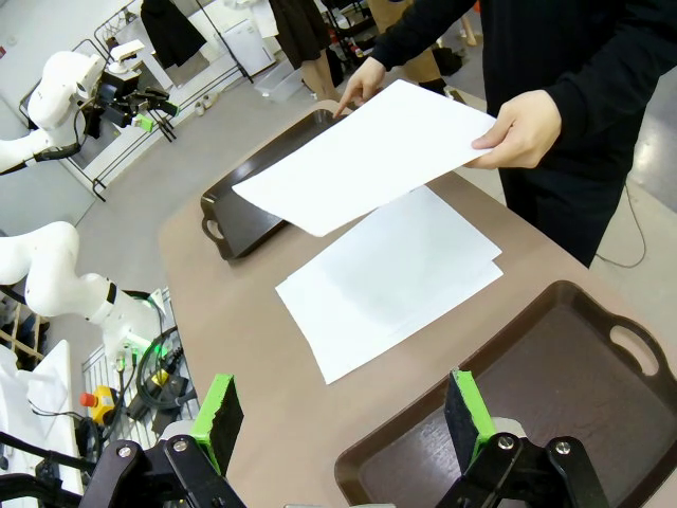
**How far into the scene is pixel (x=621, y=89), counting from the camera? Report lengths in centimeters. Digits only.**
34.5

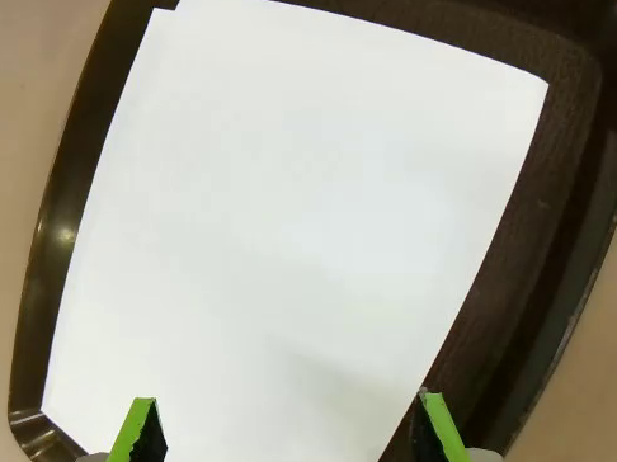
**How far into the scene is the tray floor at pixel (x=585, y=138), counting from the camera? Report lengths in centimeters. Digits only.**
16.8

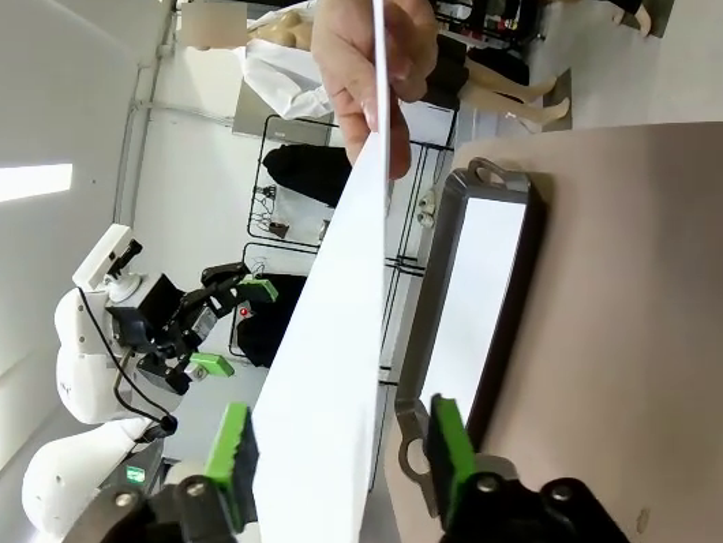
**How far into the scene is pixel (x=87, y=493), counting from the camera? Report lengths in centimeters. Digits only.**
61.1

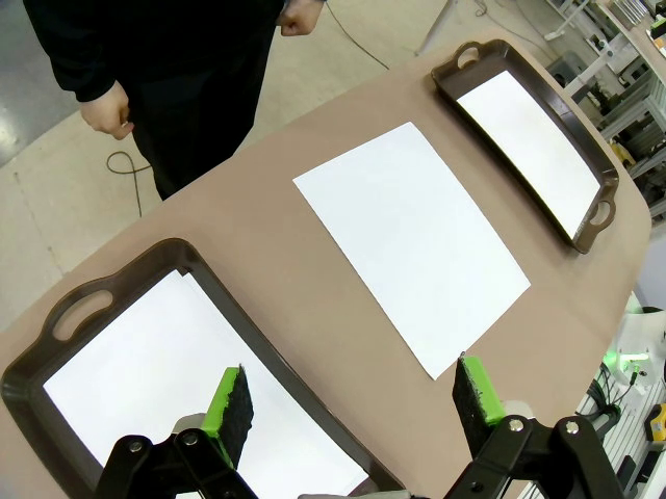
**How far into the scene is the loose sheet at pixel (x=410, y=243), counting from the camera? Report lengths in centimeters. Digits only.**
46.4

